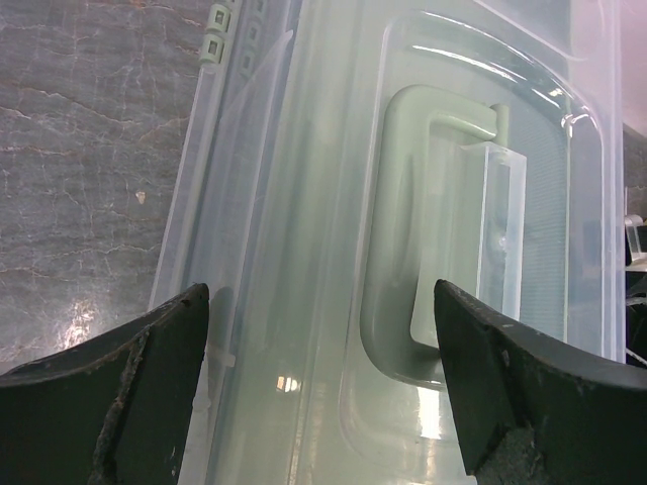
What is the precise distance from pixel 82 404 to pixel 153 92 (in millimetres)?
290

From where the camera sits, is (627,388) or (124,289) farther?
(124,289)

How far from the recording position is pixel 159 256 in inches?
11.50

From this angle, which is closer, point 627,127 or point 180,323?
point 180,323

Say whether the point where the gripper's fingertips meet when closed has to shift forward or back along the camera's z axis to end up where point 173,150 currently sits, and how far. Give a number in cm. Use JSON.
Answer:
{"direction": "forward", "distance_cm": 15.6}

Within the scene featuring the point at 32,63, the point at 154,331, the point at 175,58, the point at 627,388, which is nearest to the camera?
the point at 627,388

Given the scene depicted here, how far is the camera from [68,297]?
0.27 meters

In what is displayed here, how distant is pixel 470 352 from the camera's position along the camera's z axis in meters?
0.11

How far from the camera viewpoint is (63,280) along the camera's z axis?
0.869ft

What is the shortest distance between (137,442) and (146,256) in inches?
8.69

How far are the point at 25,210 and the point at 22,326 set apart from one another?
7.6 centimetres

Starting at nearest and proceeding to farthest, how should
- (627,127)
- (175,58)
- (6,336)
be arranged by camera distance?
(6,336), (175,58), (627,127)

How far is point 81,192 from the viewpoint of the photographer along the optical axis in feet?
0.90

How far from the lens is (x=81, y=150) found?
0.912 ft

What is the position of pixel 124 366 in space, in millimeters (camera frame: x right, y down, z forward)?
(-44, 26, 84)

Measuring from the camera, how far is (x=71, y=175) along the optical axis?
0.27 meters

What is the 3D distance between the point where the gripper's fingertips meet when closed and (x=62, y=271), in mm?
213

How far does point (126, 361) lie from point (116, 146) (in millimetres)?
251

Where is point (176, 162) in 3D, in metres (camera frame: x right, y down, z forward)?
(-0.118, -0.063, 0.305)

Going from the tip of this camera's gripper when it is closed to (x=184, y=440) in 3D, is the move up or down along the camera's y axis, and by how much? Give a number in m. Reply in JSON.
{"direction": "down", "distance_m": 0.039}

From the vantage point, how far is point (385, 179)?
5.64 inches

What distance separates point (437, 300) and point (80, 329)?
24.3cm

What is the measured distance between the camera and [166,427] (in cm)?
10.5

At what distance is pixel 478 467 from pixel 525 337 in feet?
0.14

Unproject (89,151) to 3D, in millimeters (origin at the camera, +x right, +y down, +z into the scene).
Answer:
(-171, -66, 280)

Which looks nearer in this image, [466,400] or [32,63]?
[466,400]

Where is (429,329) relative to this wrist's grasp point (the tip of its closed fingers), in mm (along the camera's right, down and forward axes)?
(40, 13, 2)
